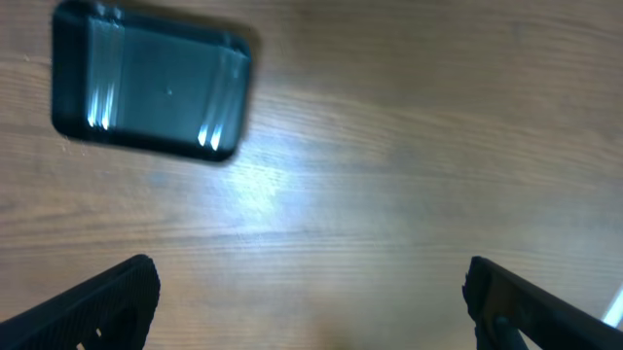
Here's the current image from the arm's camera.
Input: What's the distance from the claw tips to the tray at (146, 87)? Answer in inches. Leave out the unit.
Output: 12.8
